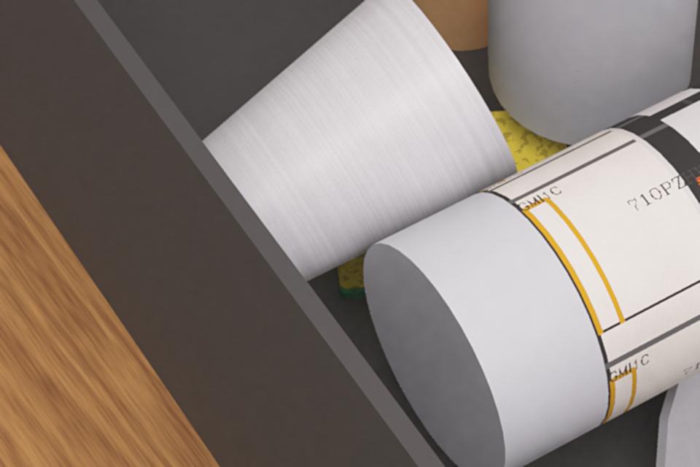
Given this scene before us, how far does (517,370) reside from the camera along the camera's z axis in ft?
2.673

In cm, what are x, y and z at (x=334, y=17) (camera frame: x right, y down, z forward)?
(-0.6, -8.9, 106.2)

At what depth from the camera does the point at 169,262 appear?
0.874 m

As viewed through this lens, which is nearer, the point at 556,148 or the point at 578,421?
the point at 578,421

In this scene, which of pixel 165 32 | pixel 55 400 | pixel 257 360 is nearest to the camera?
pixel 257 360

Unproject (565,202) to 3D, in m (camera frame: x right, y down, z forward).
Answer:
(0.070, -0.010, 0.836)

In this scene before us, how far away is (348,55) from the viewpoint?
856 millimetres

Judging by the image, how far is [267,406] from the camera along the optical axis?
0.842 meters

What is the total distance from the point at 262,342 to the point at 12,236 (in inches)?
8.25

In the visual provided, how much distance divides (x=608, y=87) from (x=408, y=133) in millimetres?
103

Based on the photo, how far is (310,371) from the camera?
30.90 inches

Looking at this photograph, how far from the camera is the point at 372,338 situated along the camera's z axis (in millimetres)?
964

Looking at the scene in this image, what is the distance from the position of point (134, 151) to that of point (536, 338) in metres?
0.149

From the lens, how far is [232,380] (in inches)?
34.12

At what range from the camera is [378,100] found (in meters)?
0.847

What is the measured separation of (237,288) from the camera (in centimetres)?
81.6

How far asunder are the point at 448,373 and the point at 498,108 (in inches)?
8.49

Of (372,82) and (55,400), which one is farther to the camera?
(55,400)

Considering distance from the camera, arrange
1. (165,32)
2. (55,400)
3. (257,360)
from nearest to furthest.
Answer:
(257,360) < (55,400) < (165,32)

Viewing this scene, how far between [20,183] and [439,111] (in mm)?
231

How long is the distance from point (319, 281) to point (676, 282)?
188 mm

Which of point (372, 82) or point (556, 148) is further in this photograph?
point (556, 148)

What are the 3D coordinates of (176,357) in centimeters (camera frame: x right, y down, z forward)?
(-6.2, 4.4, 92.1)
